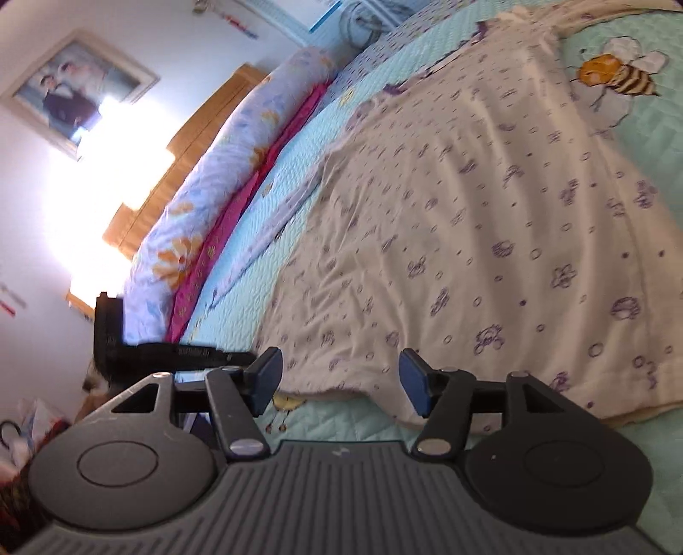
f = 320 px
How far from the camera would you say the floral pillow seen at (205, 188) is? approx. 1017 millimetres
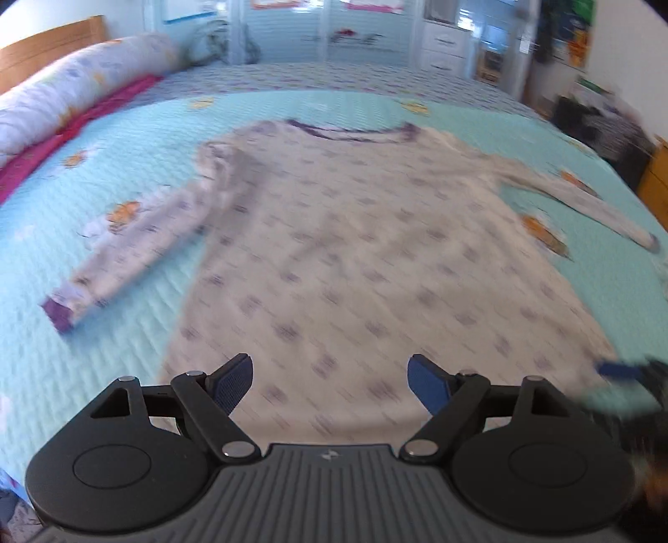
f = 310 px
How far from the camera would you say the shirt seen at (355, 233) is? approx. 299 millimetres
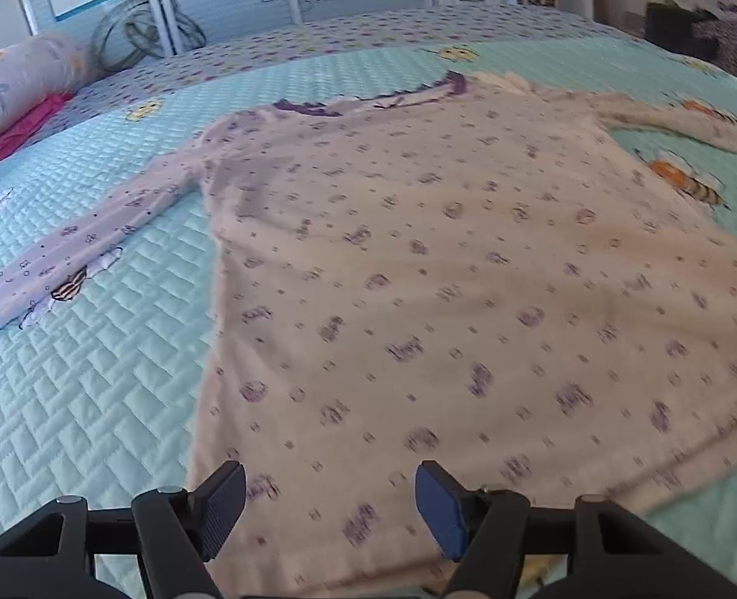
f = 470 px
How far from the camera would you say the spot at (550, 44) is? approx. 749 millimetres
